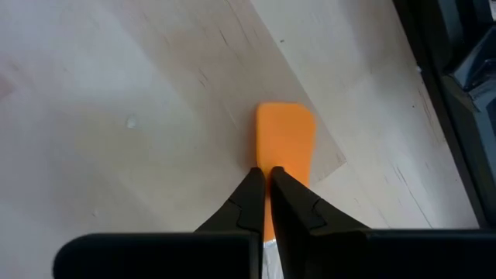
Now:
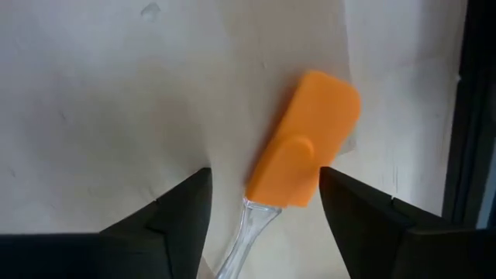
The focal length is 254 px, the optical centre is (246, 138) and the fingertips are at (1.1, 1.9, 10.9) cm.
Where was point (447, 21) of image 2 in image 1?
[384, 30]
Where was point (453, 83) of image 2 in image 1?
[416, 74]
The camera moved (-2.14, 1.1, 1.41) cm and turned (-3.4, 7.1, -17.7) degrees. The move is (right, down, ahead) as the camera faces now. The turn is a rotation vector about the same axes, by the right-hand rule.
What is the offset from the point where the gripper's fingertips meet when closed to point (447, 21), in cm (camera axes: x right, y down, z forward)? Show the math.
In image 1: (384, 30)
Lens distortion: small
With the camera's turn undone = (384, 30) rotated by (3.4, -7.1, 17.7) degrees = (375, 60)
Parallax in x = 375 - 447 = -72 px
Pixels from centre = 375 - 246 = 129 px
Depth = (focal length · move right - pixels from centre · move ahead) / parallax = (254 · (-2.14) - 129 · 1.41) / (-72) = (-543.56 - 181.89) / (-72) = -725.45 / (-72) = 10.1 cm
Right of the camera = (x - centre x) · depth / focal length = (447 - 246) · 10.1 / 254 = 8.0 cm
Down from the camera = (y - centre y) · depth / focal length = (21 - 138) · 10.1 / 254 = -4.7 cm
Offset = (right, down, depth) - fingertips = (8.0, -4.7, 10.1) - (1.1, 1.9, 10.9) = (6.9, -6.6, -0.8) cm
Would closing now pinch that exact spot? no
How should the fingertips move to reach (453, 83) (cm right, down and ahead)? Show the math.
In image 1: (416, 74)
Lens distortion: small
With the camera's turn undone = (416, 74) rotated by (3.4, -7.1, 17.7) degrees = (388, 110)
Parallax in x = 388 - 453 = -65 px
Pixels from centre = 388 - 246 = 142 px
Depth = (focal length · move right - pixels from centre · move ahead) / parallax = (254 · (-2.14) - 142 · 1.41) / (-65) = (-543.56 - 200.22) / (-65) = -743.78 / (-65) = 11.4 cm
Right of the camera = (x - centre x) · depth / focal length = (453 - 246) · 11.4 / 254 = 9.3 cm
Down from the camera = (y - centre y) · depth / focal length = (83 - 138) · 11.4 / 254 = -2.5 cm
Offset = (right, down, depth) - fingertips = (9.3, -2.5, 11.4) - (1.1, 1.9, 10.9) = (8.2, -4.4, 0.5) cm
Would closing now pinch that exact spot? no
